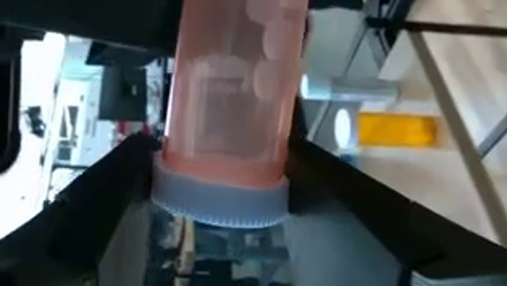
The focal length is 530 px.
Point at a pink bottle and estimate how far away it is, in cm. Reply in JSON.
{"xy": [239, 39], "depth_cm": 9.4}
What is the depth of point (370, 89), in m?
0.413
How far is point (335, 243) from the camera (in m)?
0.078
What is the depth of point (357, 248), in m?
0.071
